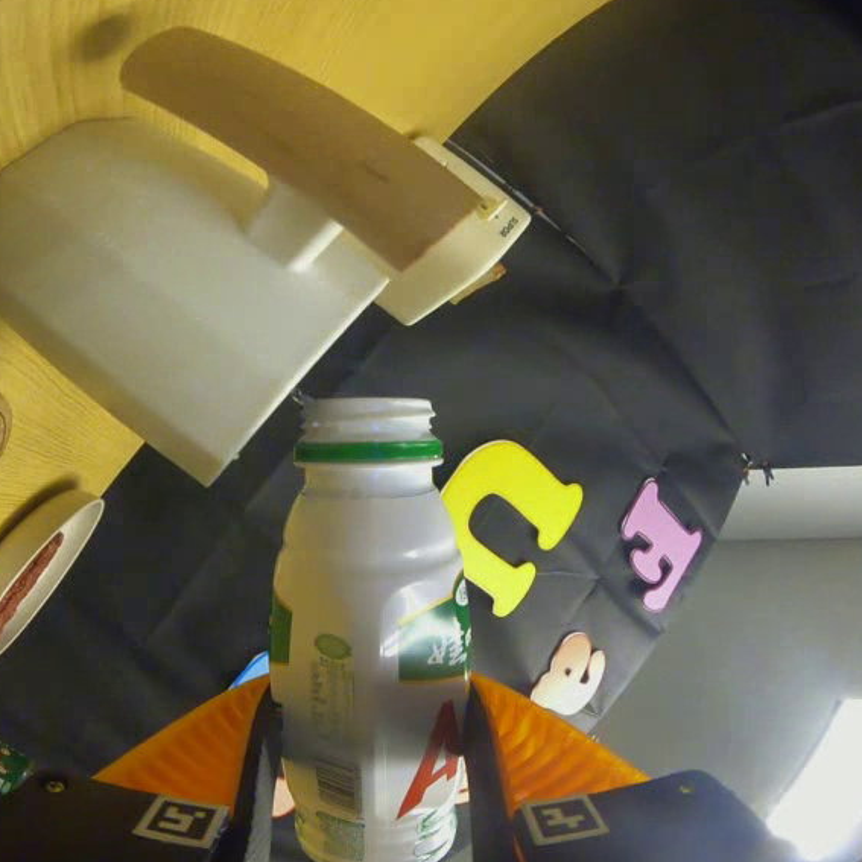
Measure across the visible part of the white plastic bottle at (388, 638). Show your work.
Real span ≈ 4.7 cm
Edge pixels: (271, 638), (469, 638)
Apparent span = 469 - 271 = 198 px
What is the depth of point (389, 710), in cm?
10.3
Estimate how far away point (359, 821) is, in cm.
10.5
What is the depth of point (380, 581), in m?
0.102
